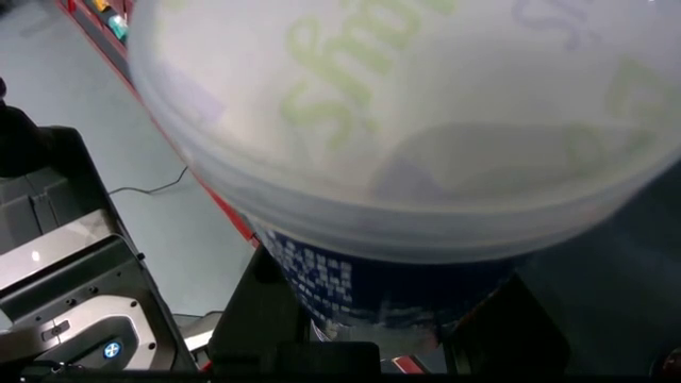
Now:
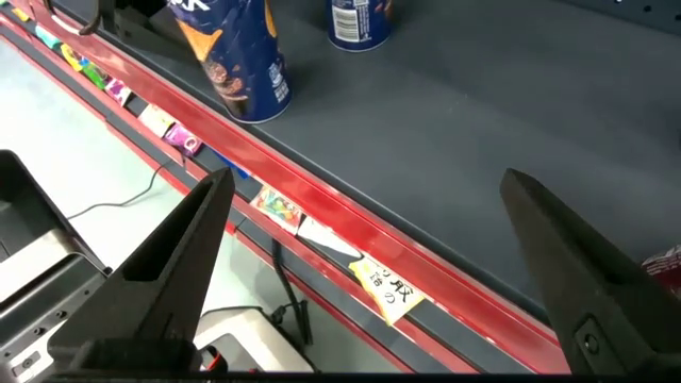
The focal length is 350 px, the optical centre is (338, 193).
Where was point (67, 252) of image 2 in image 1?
[109, 233]
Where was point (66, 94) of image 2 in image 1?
[118, 80]
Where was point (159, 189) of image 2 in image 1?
[187, 185]
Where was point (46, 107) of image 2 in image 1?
[98, 90]
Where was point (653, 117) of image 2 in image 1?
out of view
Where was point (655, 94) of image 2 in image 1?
out of view
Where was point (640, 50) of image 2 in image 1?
out of view
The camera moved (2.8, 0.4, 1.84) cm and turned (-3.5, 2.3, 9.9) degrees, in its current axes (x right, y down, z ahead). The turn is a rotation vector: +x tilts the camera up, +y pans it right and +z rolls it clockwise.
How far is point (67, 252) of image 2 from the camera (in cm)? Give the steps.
Match in image 1: (109, 233)
Lens distortion: small
Without the rotation = (109, 233) rotated by (3.5, -2.3, -9.9) degrees = (99, 253)
Parallax in x = 99 − 67 = 32 px
Pixels from centre = 99 − 338 = -239 px
Depth = (focal length × move right − pixels from centre × move ahead) / parallax = (350 × 2.8 − (-239) × 1.84) / 32 = (980 − (-439.76)) / 32 = 1419.76 / 32 = 44.4 cm
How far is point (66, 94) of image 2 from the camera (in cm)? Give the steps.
Match in image 1: (118, 80)
Lens distortion: small
Without the rotation = (118, 80) rotated by (3.5, -2.3, -9.9) degrees = (74, 96)
Parallax in x = 74 − 66 = 8 px, too small to triangulate
Depth ≈ 166.3 cm
